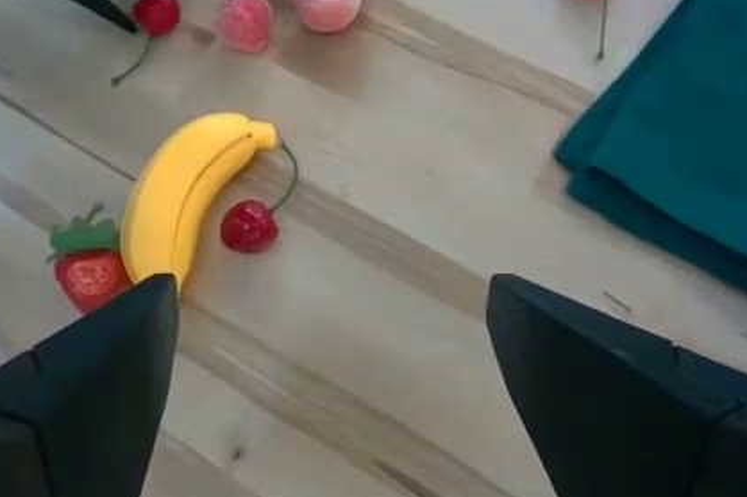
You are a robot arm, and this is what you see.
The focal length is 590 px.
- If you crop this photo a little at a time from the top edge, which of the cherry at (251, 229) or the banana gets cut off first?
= the banana
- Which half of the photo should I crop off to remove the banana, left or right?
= left
